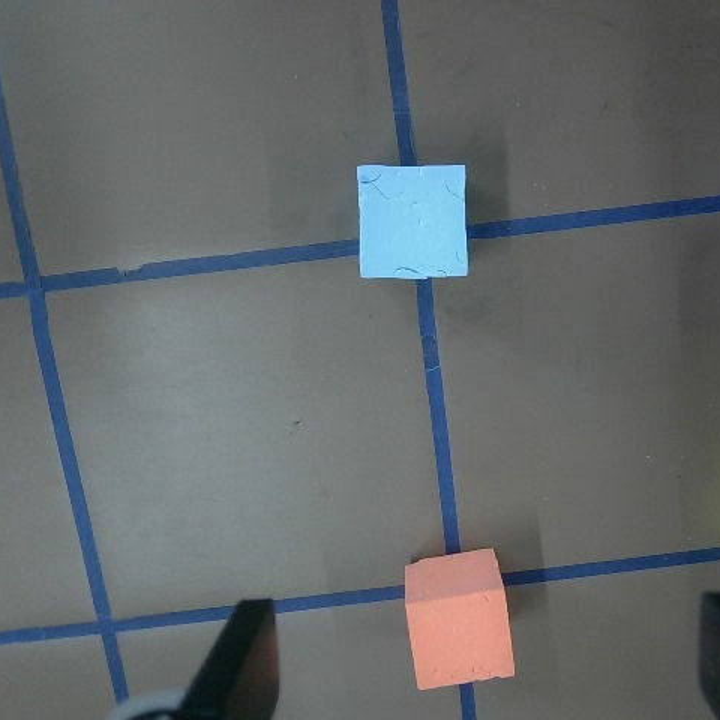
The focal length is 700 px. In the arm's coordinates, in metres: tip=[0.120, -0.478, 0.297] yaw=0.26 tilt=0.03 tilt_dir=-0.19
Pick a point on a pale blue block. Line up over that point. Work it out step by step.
Pale blue block: pixel (410, 206)
Where the gripper would land: (440, 392)
Error right in the picture ≈ -0.016 m
Error up in the picture ≈ 0.114 m
Picture right, in the arm's axes = (cos(yaw), sin(yaw)) = (cos(0.26), sin(0.26)) = (0.966, 0.257)
Picture up, in the arm's axes = (-sin(yaw), cos(yaw)) = (-0.257, 0.966)
Move = error right × picture right + error up × picture up = -0.016 × (0.966, 0.257) + 0.114 × (-0.257, 0.966) = (-0.045, 0.106) m
Target = tip + move = (0.120, -0.478) + (-0.045, 0.106) = (0.075, -0.372) m
Length of the move = √((-0.045)² + 0.106²) = 0.115 m
Lined up to begin with (within 0.02 m)? 0.115 ≥ 0.02, so no
